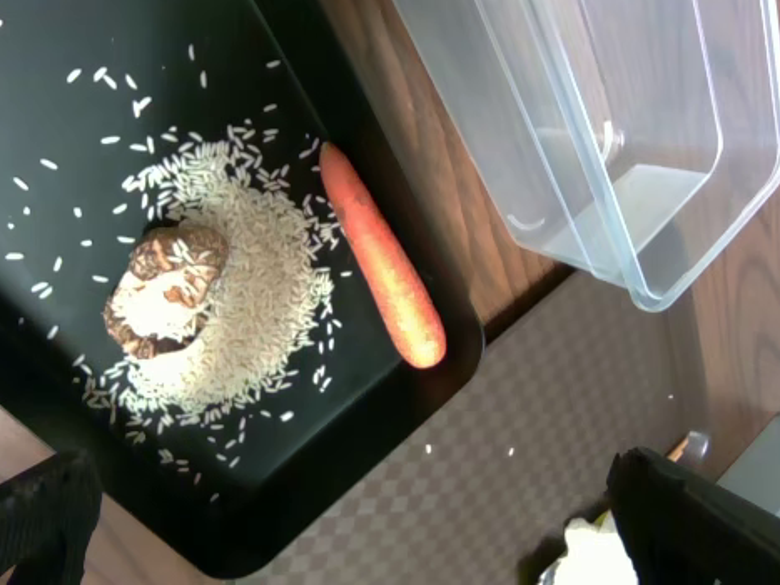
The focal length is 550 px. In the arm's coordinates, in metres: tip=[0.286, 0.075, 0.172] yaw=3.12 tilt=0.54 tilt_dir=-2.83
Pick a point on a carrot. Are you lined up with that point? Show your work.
Carrot: at (400, 295)
Going straight down, the gripper lands at: (171, 269)
Gap right in the picture ≈ 0.115 m
Gap up in the picture ≈ -0.028 m
Picture right, in the arm's axes = (cos(yaw), sin(yaw)) = (cos(3.12), sin(3.12)) = (-1.000, 0.022)
Picture up, in the arm's axes = (-sin(yaw), cos(yaw)) = (-0.022, -1.000)
Move = gap right · picture right + gap up · picture up = 0.115 · (-1.000, 0.022) + (-0.028) · (-0.022, -1.000) = (-0.114, 0.031) m
Target = tip + move = (0.286, 0.075) + (-0.114, 0.031) = (0.172, 0.106) m
Length of the move = √((-0.114)² + 0.031²) = 0.118 m
Lined up (within 0.02 m)? 0.118 ≥ 0.02, so no
